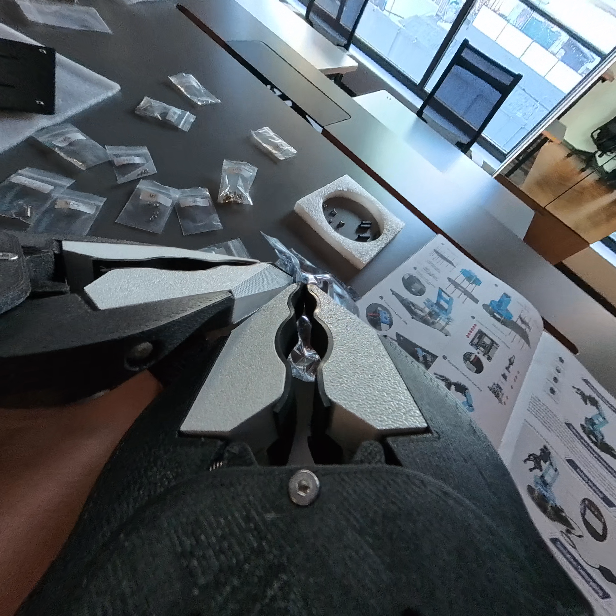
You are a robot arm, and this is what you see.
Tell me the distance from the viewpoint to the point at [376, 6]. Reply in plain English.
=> From the viewpoint of this photo, the point at [376, 6] is 104.3 in away.
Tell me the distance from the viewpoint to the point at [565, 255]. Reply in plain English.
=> From the viewpoint of this photo, the point at [565, 255] is 90.2 in away.
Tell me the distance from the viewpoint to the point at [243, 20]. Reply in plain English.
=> From the viewpoint of this photo, the point at [243, 20] is 21.4 in away.
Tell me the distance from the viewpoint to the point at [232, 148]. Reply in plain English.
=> From the viewpoint of this photo, the point at [232, 148] is 13.7 in away.
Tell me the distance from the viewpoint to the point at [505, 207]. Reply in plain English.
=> From the viewpoint of this photo, the point at [505, 207] is 57.4 in away.
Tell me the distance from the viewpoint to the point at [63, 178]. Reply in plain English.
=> From the viewpoint of this photo, the point at [63, 178] is 9.9 in away.
